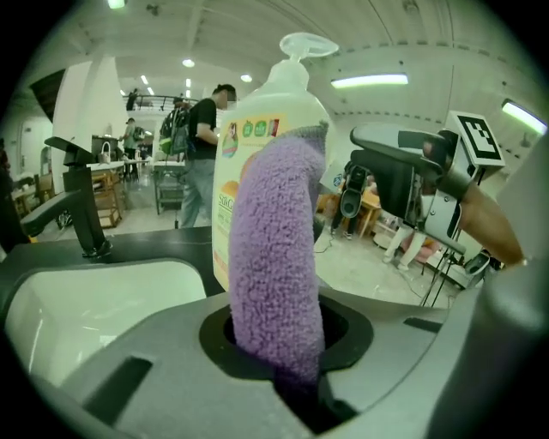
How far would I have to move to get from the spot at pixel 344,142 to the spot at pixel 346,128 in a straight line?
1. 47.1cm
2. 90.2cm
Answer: 1. 47.1cm
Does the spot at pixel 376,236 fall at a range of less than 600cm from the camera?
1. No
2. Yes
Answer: 2. Yes
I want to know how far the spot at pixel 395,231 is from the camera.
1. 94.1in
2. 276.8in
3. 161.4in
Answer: 1. 94.1in
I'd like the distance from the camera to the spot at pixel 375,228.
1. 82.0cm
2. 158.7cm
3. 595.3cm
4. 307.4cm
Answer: 4. 307.4cm
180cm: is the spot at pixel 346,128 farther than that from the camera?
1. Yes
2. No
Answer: 1. Yes
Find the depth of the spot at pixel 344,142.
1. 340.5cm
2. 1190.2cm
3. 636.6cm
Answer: 1. 340.5cm
